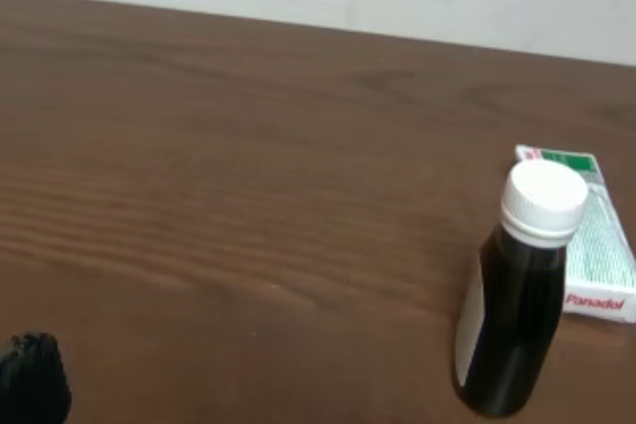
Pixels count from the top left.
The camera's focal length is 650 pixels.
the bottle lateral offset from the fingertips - Right 6.0 centimeters.
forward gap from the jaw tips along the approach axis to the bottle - 12.1 centimeters.
